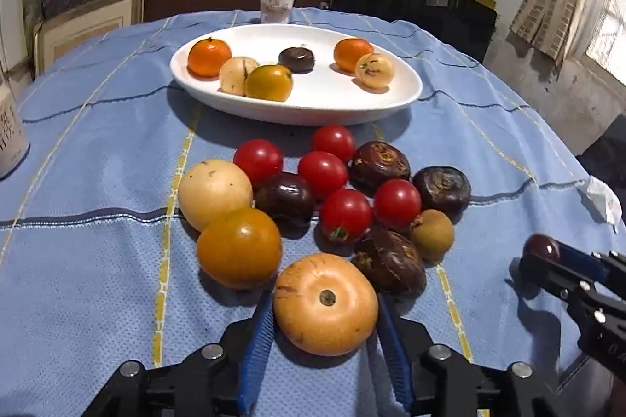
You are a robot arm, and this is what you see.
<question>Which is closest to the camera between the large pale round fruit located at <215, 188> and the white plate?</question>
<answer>The large pale round fruit</answer>
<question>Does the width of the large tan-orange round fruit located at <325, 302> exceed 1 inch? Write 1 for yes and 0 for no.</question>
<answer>1</answer>
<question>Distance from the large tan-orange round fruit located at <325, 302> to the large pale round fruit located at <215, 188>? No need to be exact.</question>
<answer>~3 inches</answer>
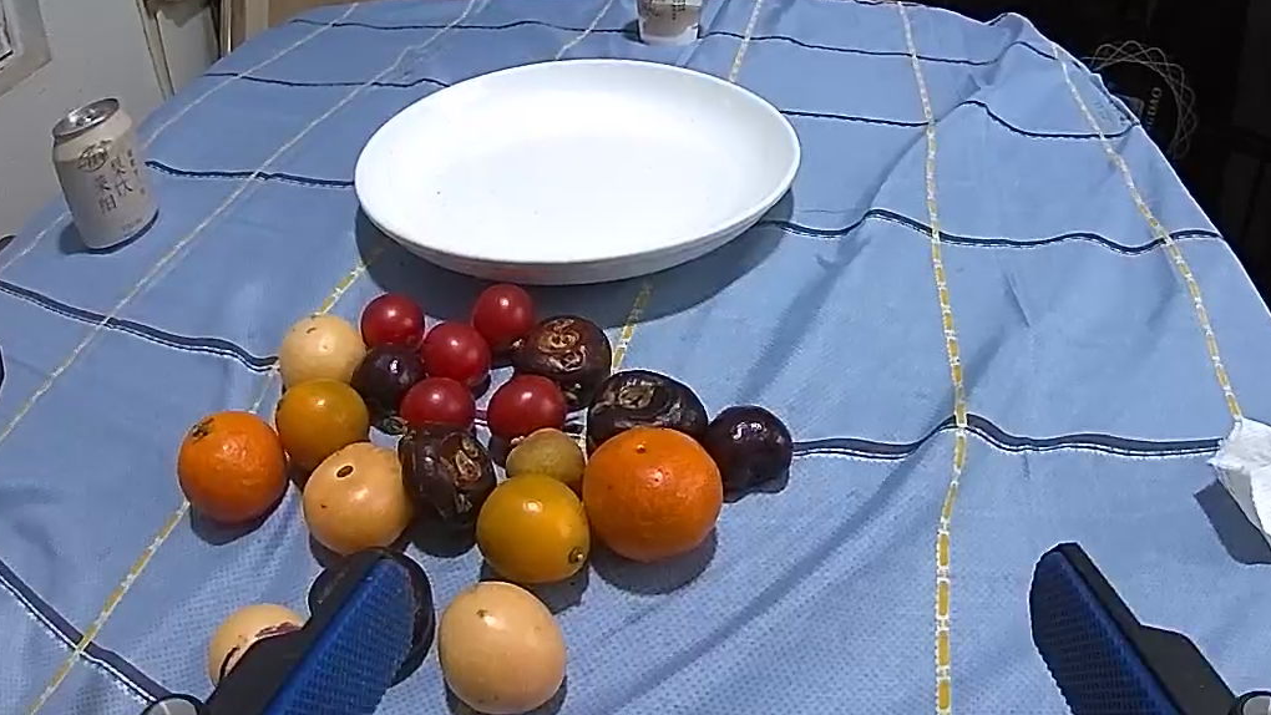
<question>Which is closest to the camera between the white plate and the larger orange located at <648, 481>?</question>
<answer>The larger orange</answer>
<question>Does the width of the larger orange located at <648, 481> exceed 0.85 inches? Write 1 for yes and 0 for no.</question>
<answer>1</answer>
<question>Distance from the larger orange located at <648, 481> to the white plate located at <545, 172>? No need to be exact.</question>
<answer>~11 inches</answer>
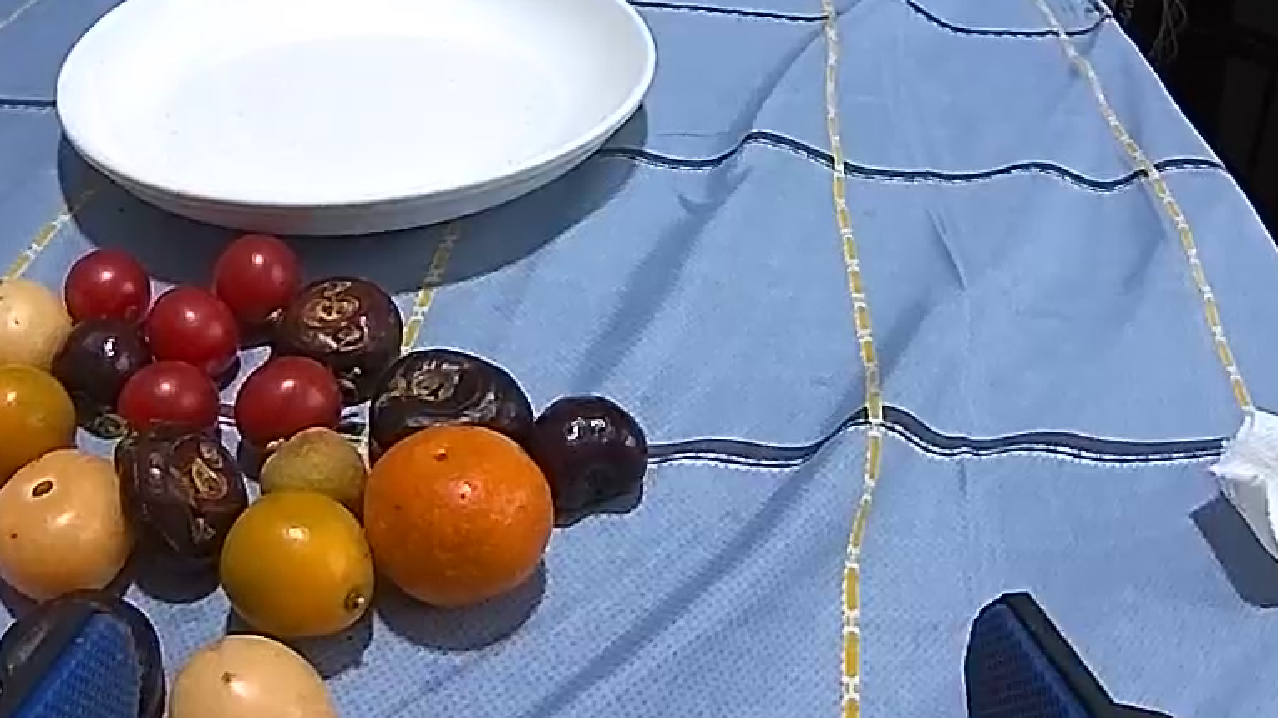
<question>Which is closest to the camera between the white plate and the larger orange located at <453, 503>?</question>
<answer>The larger orange</answer>
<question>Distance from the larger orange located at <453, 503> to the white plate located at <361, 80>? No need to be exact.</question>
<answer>~11 inches</answer>
